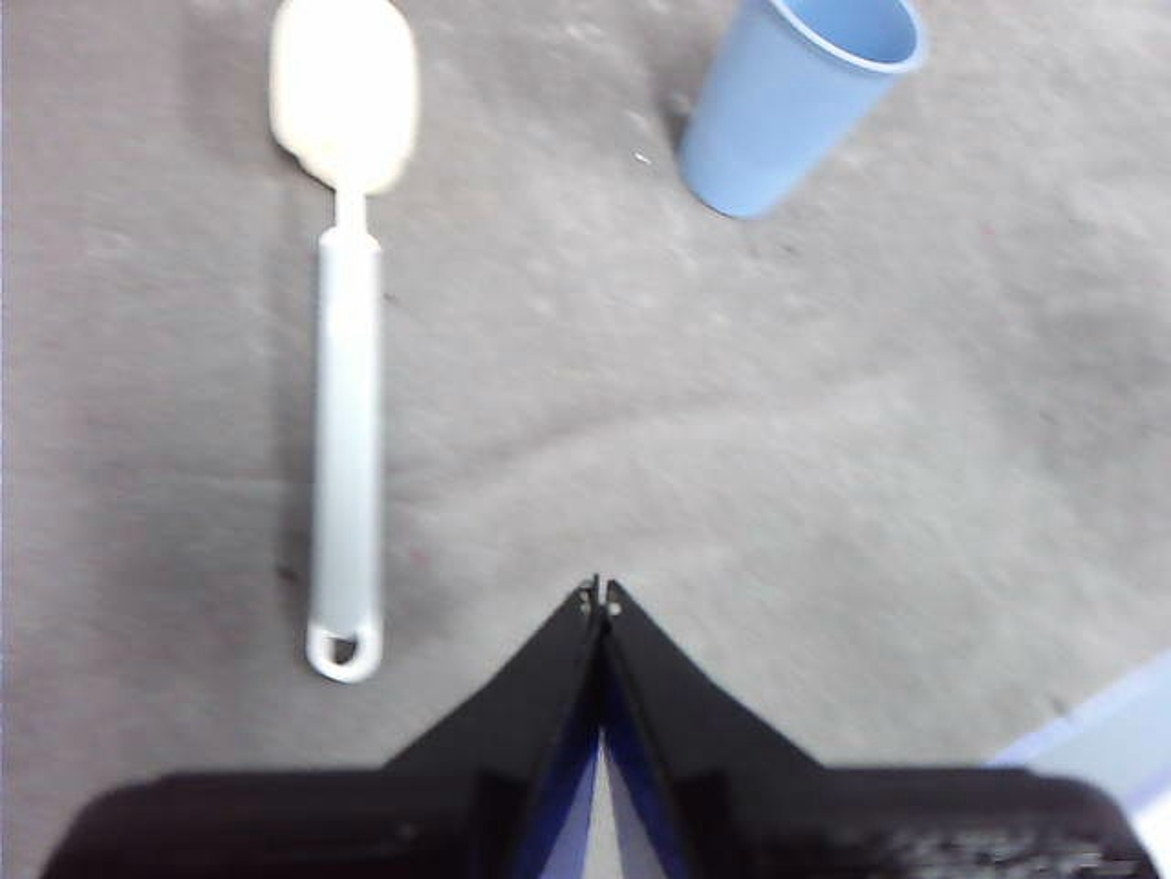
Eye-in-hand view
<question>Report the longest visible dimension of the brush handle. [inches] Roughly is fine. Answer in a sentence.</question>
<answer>The longest visible dimension of the brush handle is 7 inches.</answer>
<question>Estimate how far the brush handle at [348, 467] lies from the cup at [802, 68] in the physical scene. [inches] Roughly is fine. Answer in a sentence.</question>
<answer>The vector from the cup at [802, 68] to the brush handle at [348, 467] has a length of 9 inches.</answer>
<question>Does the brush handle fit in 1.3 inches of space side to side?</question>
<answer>yes</answer>
